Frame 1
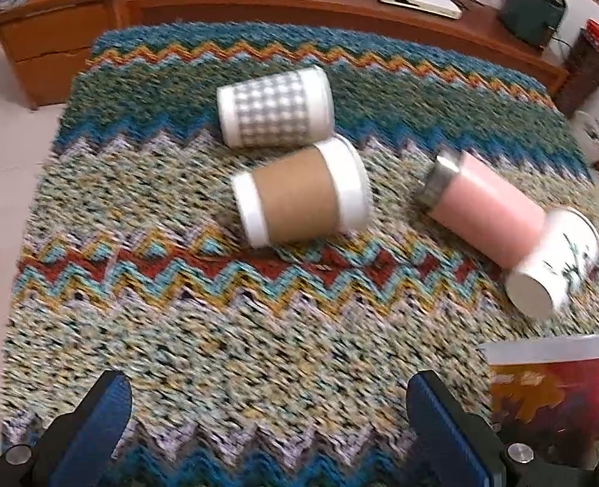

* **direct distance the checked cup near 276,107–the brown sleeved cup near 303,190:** 8 cm.
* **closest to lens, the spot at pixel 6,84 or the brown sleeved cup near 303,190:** The brown sleeved cup near 303,190.
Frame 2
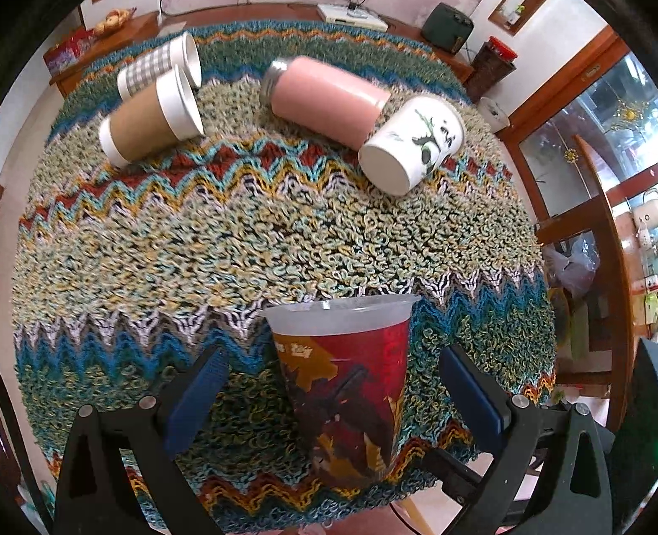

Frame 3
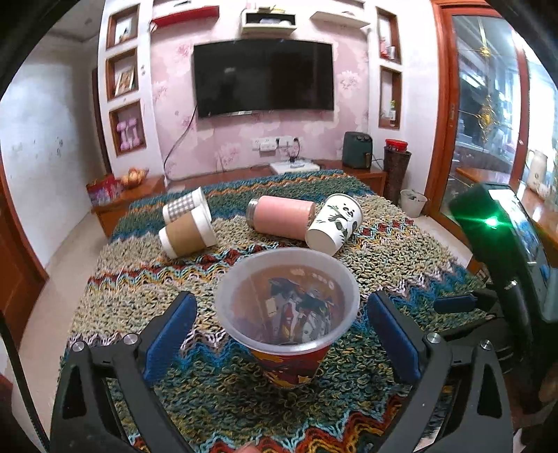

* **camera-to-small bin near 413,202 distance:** 159 cm.
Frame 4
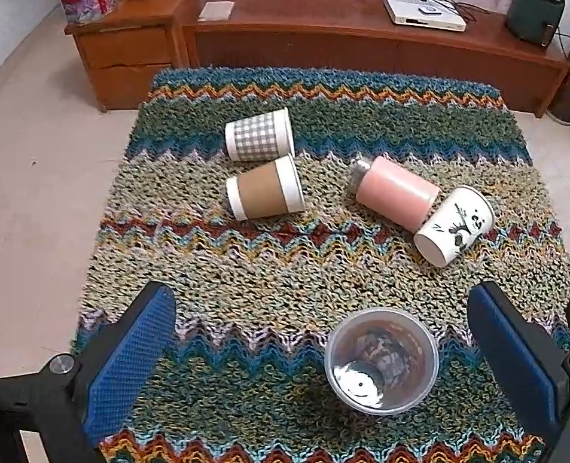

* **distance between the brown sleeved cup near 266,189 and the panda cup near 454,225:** 22 cm.
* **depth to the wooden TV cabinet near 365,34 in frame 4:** 123 cm.
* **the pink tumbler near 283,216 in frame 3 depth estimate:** 33 cm.
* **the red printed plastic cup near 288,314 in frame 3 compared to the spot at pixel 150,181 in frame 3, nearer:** The red printed plastic cup near 288,314 in frame 3.
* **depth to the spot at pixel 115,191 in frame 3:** 110 cm.
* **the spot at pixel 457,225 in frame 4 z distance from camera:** 38 cm.
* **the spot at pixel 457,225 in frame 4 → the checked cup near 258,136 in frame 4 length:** 27 cm.
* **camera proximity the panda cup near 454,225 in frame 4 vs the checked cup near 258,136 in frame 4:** The panda cup.
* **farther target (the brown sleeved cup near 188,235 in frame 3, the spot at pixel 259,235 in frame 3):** The spot at pixel 259,235 in frame 3.
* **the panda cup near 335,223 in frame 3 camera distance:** 29 cm.
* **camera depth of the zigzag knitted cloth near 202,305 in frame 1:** 26 cm.
